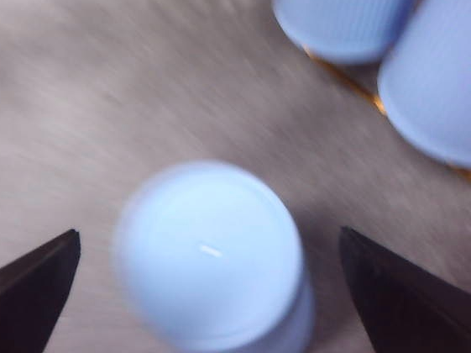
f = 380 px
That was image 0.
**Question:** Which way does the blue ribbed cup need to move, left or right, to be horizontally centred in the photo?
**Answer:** left

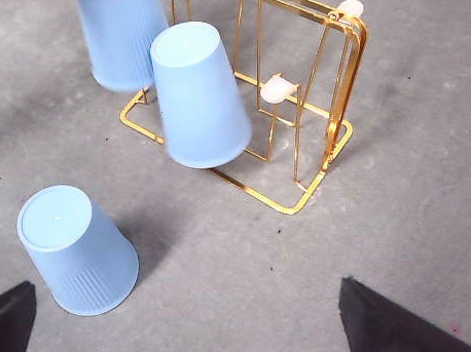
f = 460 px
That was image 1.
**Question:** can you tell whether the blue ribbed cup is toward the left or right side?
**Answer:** left

